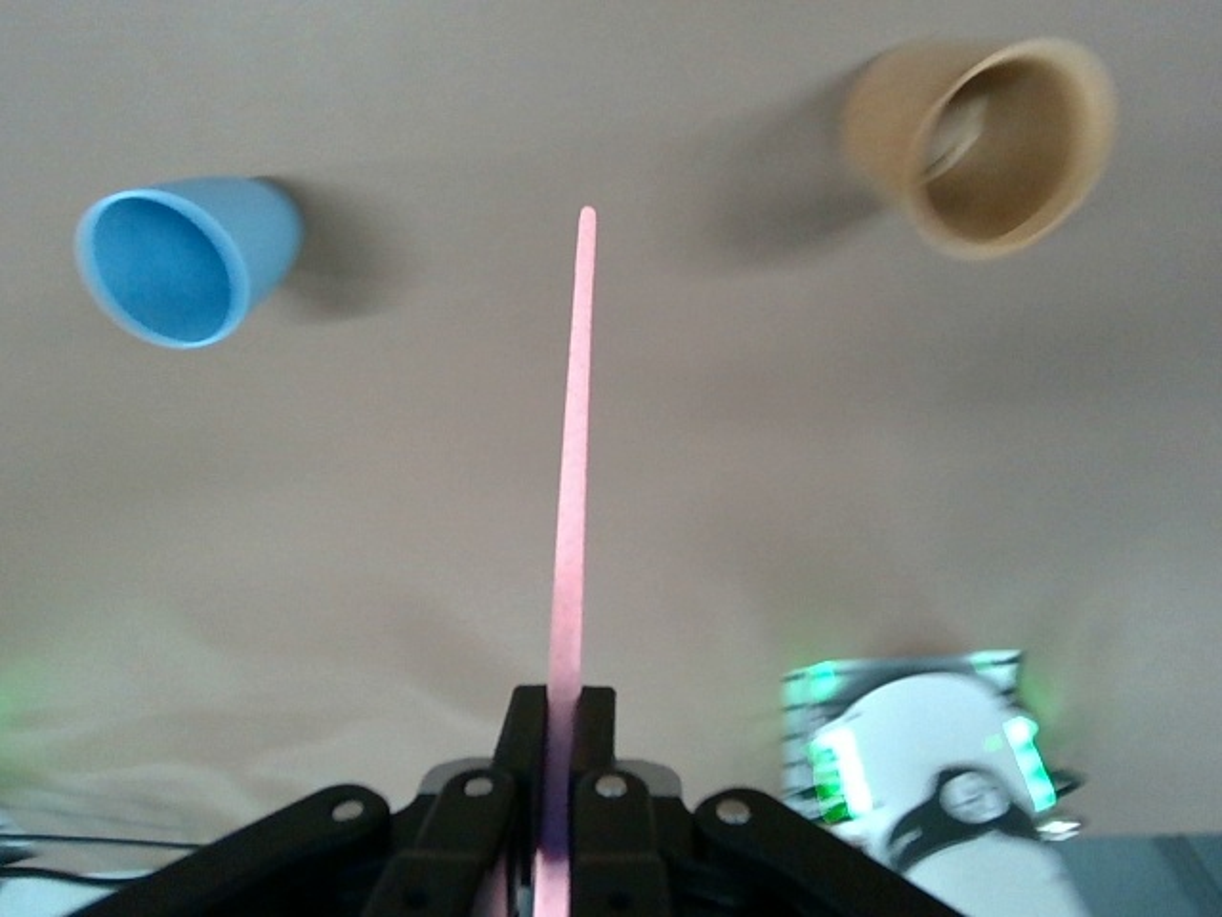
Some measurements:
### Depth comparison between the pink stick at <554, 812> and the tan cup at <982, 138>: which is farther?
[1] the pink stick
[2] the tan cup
2

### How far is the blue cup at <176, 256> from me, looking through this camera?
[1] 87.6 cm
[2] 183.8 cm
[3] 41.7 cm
3

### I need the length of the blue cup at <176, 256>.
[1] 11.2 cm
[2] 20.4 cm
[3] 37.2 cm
1

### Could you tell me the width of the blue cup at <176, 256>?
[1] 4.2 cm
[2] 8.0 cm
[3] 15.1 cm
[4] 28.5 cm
2

